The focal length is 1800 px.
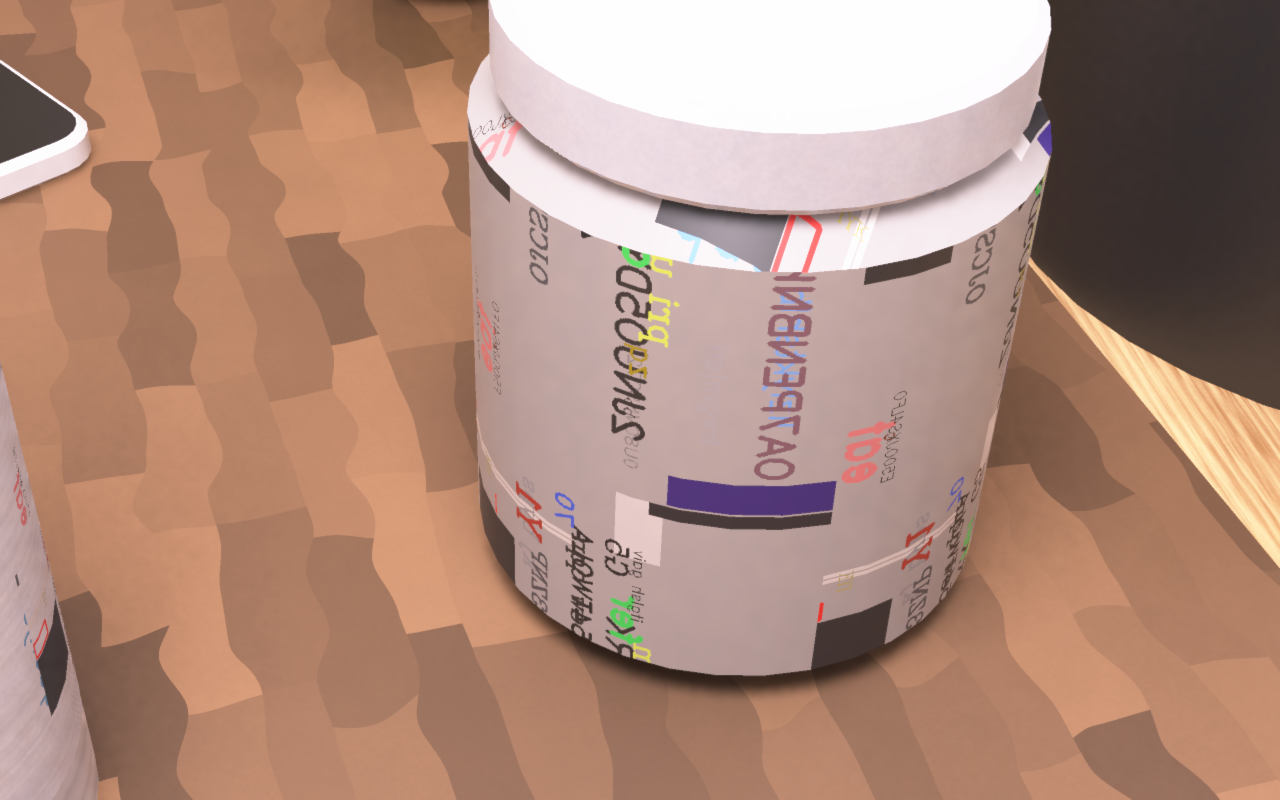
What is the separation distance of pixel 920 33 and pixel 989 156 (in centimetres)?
1.8

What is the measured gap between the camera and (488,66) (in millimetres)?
258

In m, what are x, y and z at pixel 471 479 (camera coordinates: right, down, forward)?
(-0.029, 0.014, 0.313)

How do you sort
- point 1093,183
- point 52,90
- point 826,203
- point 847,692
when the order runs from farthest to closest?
point 52,90 → point 1093,183 → point 847,692 → point 826,203

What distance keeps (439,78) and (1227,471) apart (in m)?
0.20

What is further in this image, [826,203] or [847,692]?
[847,692]

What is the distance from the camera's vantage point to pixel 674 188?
22.3cm

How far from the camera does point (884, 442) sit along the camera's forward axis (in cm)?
24.7

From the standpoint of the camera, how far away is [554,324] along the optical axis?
0.798 ft

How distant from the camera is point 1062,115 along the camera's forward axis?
34.9cm

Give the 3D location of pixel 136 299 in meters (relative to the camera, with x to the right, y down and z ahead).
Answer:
(-0.098, -0.020, 0.350)

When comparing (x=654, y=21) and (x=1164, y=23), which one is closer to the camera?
(x=654, y=21)

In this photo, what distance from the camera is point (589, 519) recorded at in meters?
0.26

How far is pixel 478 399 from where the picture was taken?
281 millimetres

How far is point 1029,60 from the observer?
9.10 inches

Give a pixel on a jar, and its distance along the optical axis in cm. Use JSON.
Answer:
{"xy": [747, 310], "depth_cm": 22.8}

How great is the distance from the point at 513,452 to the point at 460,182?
133 mm

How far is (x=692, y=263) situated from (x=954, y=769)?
0.09 meters
